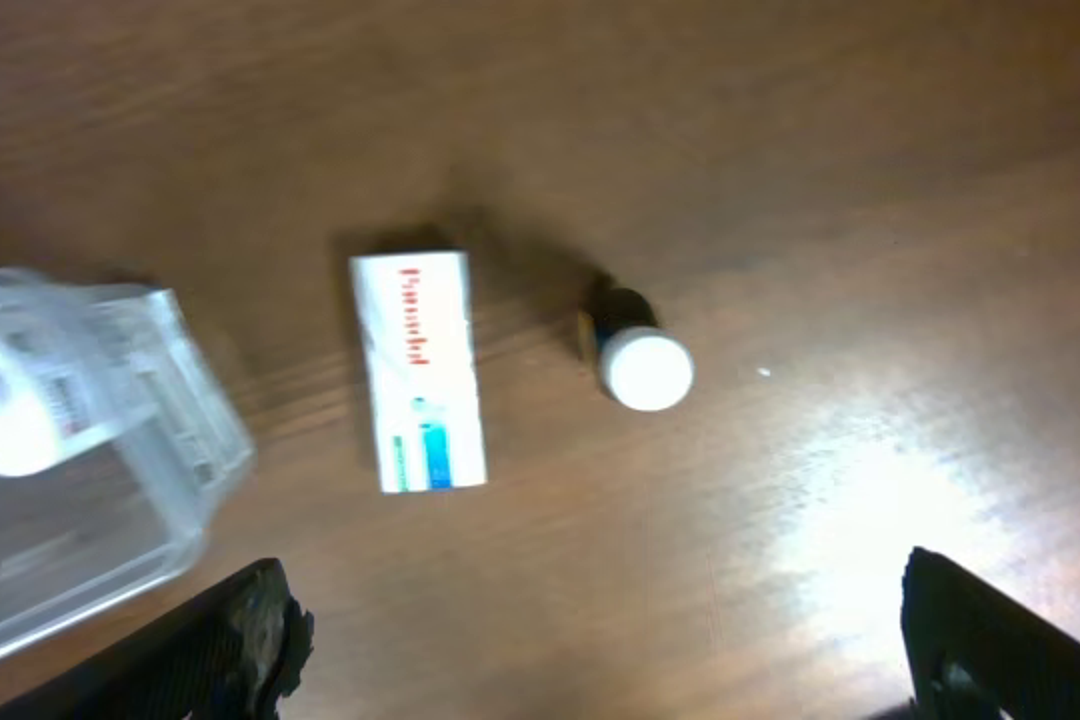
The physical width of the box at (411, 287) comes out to 2.0 inches.
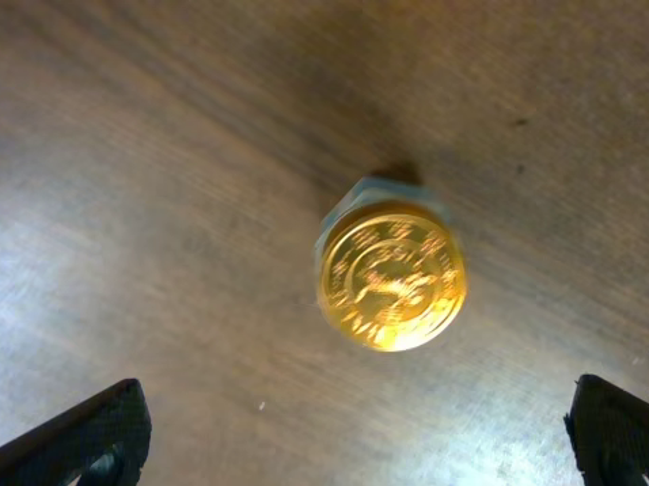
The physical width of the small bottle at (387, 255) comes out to 1.5 inches.
